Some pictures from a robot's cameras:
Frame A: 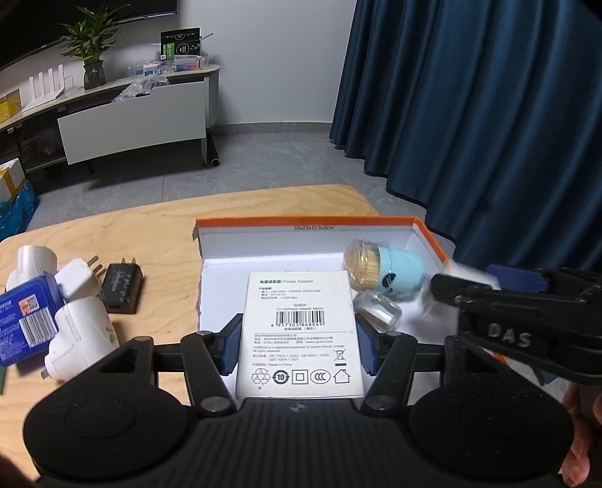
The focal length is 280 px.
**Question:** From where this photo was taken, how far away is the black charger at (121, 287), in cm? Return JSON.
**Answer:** {"value_cm": 20.8}

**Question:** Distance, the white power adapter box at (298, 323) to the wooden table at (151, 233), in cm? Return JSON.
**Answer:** {"value_cm": 24.1}

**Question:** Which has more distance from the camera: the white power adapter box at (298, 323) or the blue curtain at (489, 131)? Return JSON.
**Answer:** {"value": "blue curtain"}

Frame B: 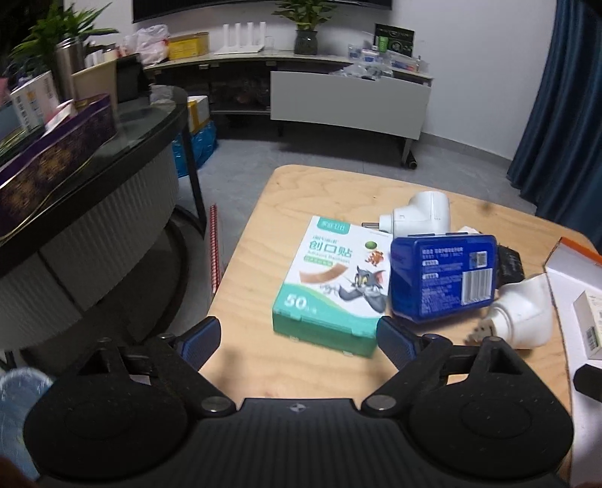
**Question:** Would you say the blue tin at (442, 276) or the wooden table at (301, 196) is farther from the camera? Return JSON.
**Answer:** {"value": "wooden table"}

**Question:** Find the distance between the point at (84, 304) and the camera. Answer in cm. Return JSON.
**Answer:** {"value_cm": 32.0}

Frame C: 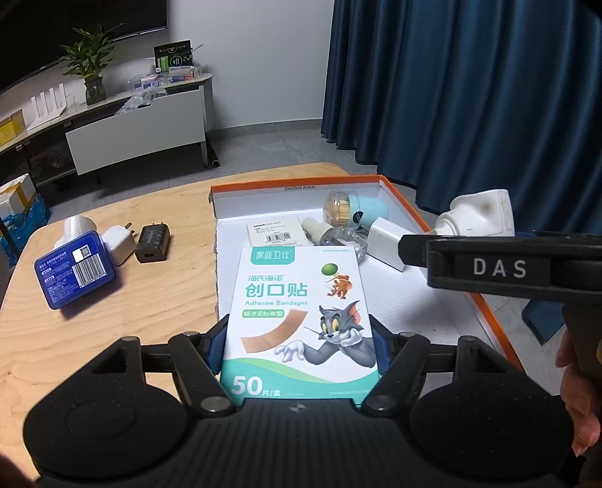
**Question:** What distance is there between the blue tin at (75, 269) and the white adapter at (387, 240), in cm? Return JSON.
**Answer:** {"value_cm": 32.7}

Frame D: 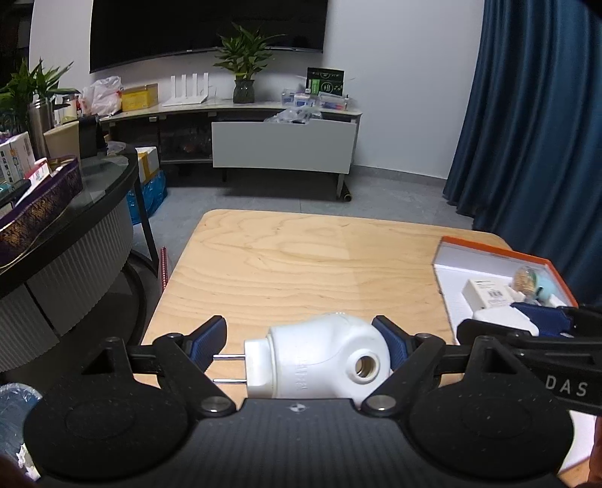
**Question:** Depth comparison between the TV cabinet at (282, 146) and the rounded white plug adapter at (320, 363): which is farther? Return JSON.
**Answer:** {"value": "TV cabinet"}

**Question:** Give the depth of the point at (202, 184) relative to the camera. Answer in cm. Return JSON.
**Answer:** {"value_cm": 139.5}

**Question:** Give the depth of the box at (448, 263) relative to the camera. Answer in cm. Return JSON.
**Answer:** {"value_cm": 36.6}

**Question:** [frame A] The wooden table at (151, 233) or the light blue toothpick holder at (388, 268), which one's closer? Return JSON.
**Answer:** {"value": "light blue toothpick holder"}

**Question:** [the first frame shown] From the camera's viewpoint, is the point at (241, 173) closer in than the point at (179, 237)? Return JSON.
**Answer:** {"value": false}

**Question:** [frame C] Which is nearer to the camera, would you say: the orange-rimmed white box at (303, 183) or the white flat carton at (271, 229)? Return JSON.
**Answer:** {"value": "white flat carton"}

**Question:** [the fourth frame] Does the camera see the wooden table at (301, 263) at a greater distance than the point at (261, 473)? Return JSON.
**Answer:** {"value": true}

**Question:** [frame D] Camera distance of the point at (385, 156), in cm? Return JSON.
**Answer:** {"value_cm": 161.6}

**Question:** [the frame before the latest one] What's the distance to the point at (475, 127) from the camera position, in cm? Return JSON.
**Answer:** {"value_cm": 75.8}

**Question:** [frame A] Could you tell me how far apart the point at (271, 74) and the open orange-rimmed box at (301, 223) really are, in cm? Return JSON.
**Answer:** {"value_cm": 141.7}

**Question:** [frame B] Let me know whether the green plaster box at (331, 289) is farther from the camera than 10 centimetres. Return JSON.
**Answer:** {"value": true}

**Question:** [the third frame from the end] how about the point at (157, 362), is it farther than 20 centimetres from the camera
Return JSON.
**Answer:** {"value": false}

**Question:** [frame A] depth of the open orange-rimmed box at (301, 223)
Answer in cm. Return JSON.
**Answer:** {"value_cm": 25.5}

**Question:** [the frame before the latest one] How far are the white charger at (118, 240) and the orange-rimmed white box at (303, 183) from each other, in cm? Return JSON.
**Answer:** {"value_cm": 23.4}

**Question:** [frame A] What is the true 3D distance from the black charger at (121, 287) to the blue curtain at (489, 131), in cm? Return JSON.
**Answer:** {"value_cm": 102.0}

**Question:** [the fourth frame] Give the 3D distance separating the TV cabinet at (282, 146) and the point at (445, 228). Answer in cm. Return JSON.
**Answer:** {"value_cm": 82.2}

